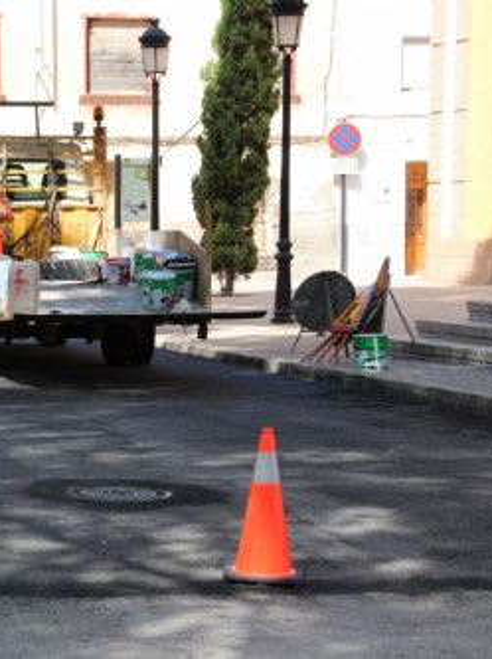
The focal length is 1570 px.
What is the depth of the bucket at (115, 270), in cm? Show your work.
Edge pixels: (100, 270), (130, 270)
Actual size ≈ 29.2 cm
Size in pixels = 130 - 100 = 30 px
Distance = focal length × actual size / size in pixels = 1570 × 29.2 / 30 = 1528.1 cm
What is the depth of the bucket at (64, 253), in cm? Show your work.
Edge pixels: (49, 253), (81, 252)
Actual size ≈ 33.0 cm
Size in pixels = √((81 - 49)² + (253 - 252)²) = 32 px
Distance = focal length × actual size / size in pixels = 1570 × 33.0 / 32 = 1619.1 cm
